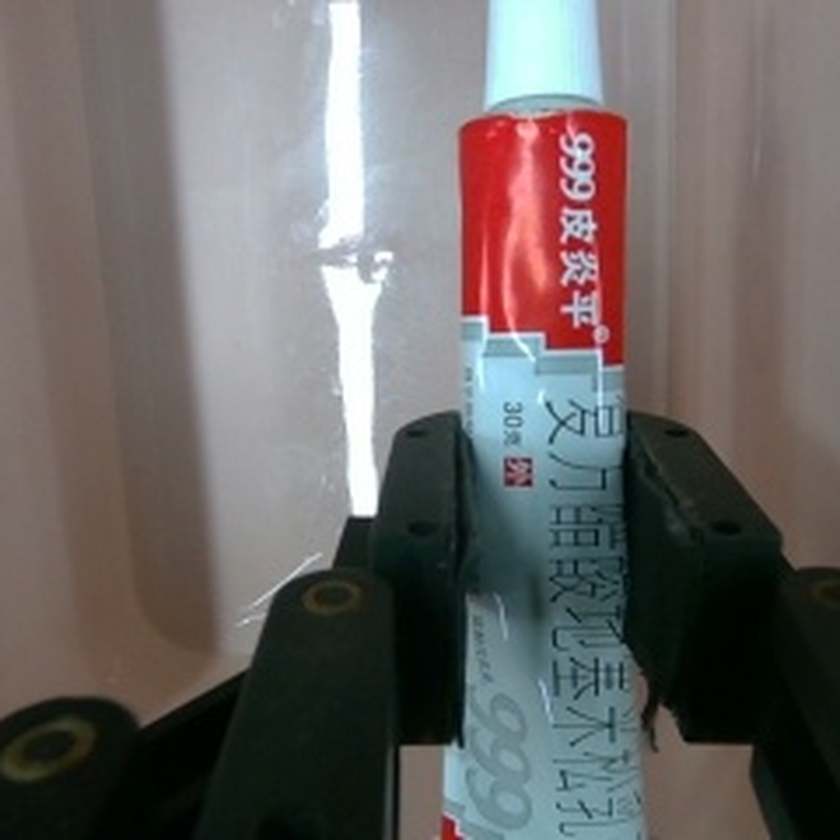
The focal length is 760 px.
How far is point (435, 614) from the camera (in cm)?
7.4
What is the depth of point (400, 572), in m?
0.074
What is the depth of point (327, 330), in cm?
19.2
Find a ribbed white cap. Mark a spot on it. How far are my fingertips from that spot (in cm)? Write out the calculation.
Where the fingertips would meet: at (543, 471), depth ≈ 11.4 cm
Ribbed white cap: at (565, 61), depth ≈ 9.4 cm
Ahead = object depth − fingertip depth = 9.4 − 11.4 = -2.0 cm
Right of the fingertips ≈ 0.1 cm
Down from the fingertips ≈ -5.2 cm
Total distance = √(ahead² + right² + down²) = √((-2.0)² + 0.1² + (-5.2)²) = 5.6 cm
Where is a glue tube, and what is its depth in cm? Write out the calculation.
Pixel: (544, 761)
Opposite edges: (467, 420), (624, 420)
Apparent size = 624 − 467 = 157 px
Real size ≈ 2.0 cm
Depth = focal length × real size ÷ apparent size = 760 × 2.0 ÷ 157 = 9.7 cm
